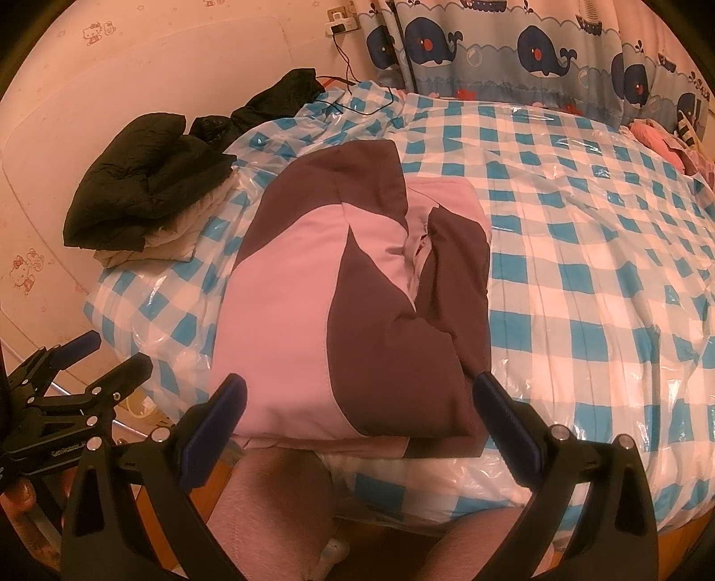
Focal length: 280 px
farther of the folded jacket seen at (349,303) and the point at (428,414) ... the folded jacket seen at (349,303)
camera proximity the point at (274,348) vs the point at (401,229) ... the point at (274,348)
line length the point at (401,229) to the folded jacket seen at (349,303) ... 4.0 in
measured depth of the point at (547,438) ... 2.4 in
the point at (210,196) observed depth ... 20.5 in
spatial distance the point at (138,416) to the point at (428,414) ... 32.6 in
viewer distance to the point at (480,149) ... 22.9 in
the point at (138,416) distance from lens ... 22.0 in
